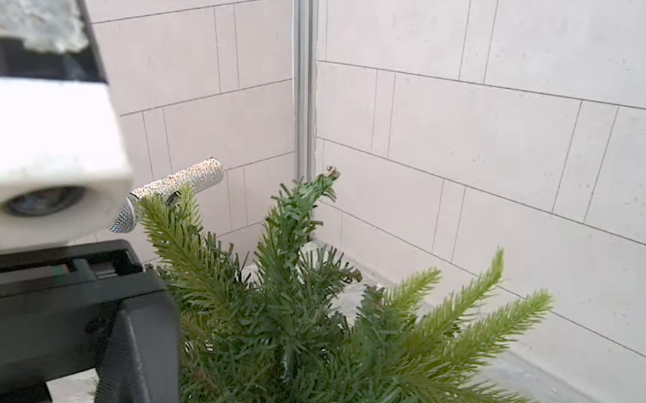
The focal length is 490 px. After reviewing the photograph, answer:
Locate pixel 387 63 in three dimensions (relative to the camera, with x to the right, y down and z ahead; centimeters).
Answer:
(8.9, -19.3, 82.7)

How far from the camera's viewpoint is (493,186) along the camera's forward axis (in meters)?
0.745

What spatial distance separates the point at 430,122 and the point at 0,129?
76.1 cm

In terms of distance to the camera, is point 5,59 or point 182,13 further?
point 182,13

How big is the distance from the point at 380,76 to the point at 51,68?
31.38 inches

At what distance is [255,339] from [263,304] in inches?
0.72

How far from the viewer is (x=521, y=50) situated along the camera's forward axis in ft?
2.214

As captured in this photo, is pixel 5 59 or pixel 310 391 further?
pixel 310 391

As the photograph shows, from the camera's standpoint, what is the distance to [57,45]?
7.8cm

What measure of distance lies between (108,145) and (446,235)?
780 millimetres

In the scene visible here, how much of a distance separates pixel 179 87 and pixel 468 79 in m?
0.443

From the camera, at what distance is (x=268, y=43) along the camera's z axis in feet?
3.010

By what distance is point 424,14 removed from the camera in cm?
76.1

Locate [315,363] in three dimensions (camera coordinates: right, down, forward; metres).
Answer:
(-0.005, 0.087, 0.276)

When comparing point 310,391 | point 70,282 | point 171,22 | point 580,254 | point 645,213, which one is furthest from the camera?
point 171,22

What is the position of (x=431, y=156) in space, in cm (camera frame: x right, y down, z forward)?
(15.4, -5.7, 80.8)

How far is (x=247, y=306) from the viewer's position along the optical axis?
267 millimetres

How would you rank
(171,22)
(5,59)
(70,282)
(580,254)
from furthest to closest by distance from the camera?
(171,22) > (580,254) > (70,282) > (5,59)

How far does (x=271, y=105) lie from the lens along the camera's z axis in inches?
37.81

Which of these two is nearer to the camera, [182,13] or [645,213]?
[645,213]

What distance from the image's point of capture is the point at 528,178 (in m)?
0.706

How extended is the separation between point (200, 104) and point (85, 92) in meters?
0.823

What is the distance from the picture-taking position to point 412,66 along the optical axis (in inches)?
31.40
